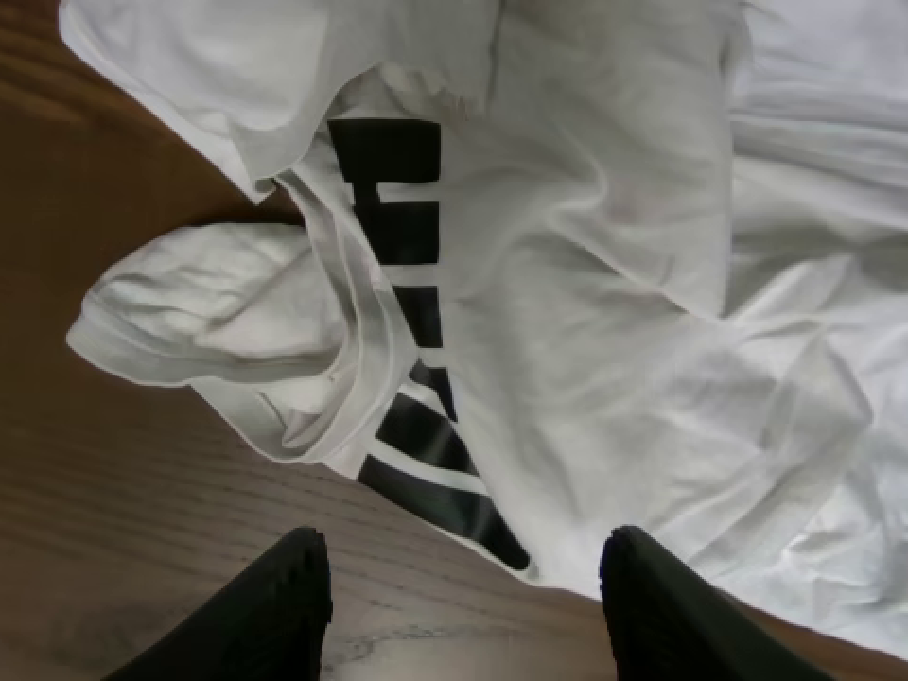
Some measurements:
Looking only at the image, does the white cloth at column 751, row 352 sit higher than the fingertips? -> Yes
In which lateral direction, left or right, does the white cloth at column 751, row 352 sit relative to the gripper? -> Right
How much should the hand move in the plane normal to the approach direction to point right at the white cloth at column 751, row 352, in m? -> 0.122 m right, 0.048 m down
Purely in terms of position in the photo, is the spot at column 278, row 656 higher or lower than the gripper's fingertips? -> Lower
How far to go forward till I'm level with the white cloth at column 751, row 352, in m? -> About 0.164 m
